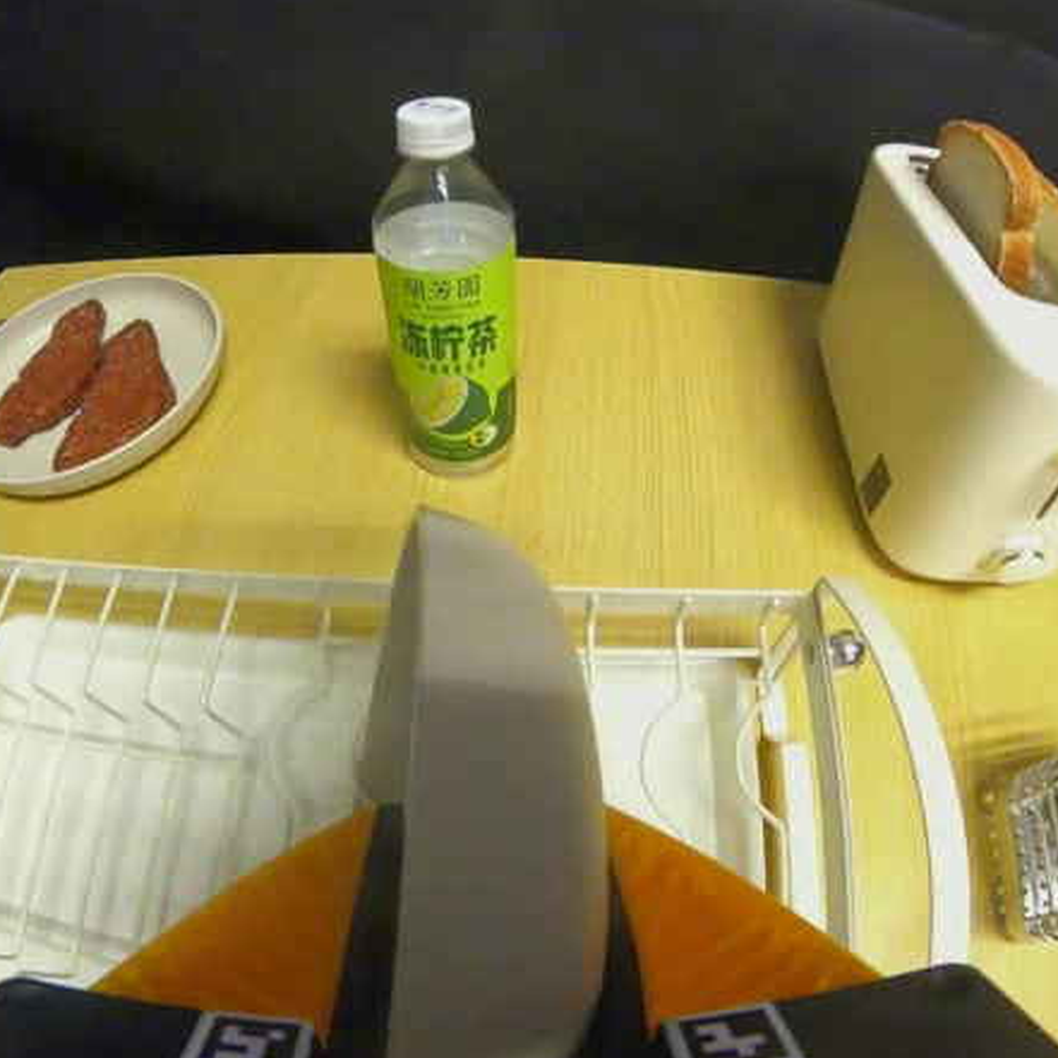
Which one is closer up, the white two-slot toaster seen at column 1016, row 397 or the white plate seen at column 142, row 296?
the white two-slot toaster

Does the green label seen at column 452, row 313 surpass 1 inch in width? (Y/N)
Y

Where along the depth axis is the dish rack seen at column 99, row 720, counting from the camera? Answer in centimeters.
31.2 centimeters

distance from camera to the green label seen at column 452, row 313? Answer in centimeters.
31.9 centimeters

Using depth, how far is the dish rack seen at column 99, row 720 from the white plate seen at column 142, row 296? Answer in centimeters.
34.7 centimeters

